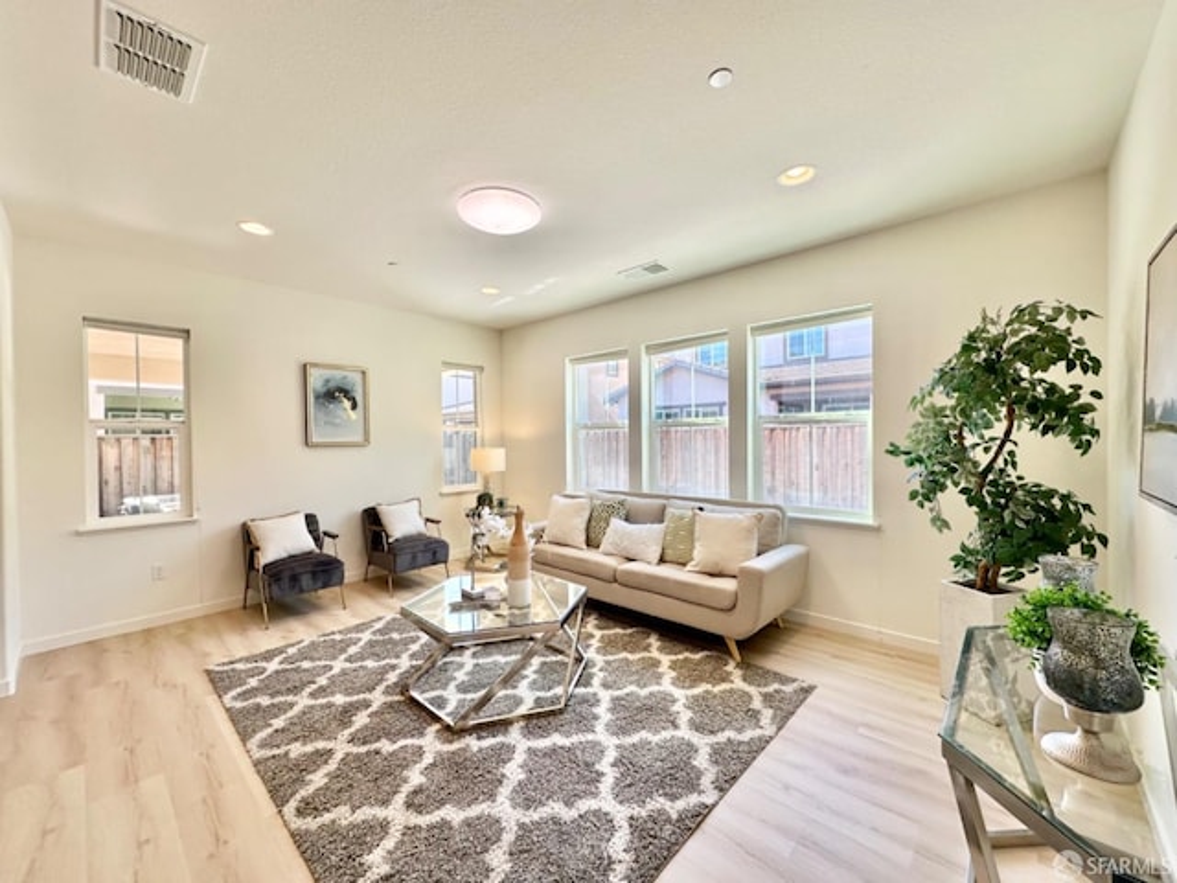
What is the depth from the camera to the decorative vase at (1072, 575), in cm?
177.2
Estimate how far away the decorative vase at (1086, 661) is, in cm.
113.5
